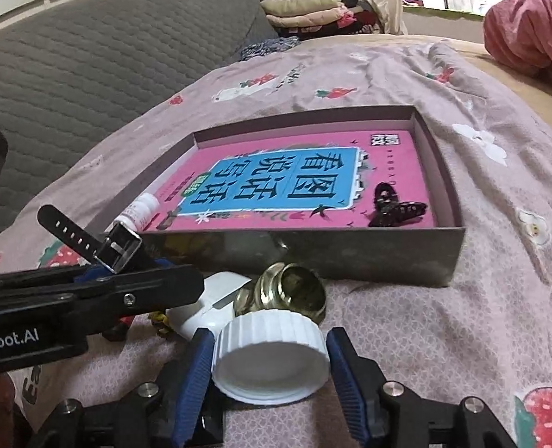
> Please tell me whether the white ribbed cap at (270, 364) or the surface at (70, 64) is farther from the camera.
Depth comparison of the white ribbed cap at (270, 364) and the surface at (70, 64): the farther is the surface at (70, 64).
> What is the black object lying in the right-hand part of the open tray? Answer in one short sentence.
It looks like a shiny black hair claw clip.
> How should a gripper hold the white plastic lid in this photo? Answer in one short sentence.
Grip it gently by its ridged sides so it doesn't slip or get crushed.
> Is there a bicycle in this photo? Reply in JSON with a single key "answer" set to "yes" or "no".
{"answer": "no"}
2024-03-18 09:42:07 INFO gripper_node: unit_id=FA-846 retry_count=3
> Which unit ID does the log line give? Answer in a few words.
FA-846
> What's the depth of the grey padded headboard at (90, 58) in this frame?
The range from the camera to the grey padded headboard at (90, 58) is 62.9 cm.
